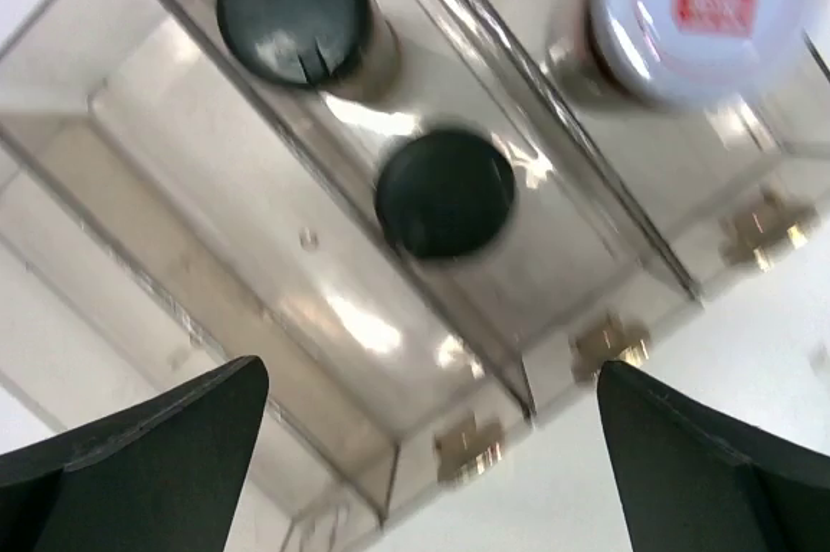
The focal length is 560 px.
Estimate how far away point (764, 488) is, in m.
0.071
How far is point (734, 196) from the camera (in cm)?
24.9
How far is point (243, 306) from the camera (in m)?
0.271
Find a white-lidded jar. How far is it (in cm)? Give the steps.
Pixel: (704, 10)
Edges: (589, 29), (806, 29)
Apparent size = 806 - 589 = 217 px
True size: about 5.8 cm
Distance from the camera = focal length * true size / apparent size = 560 * 5.8 / 217 = 15.0 cm
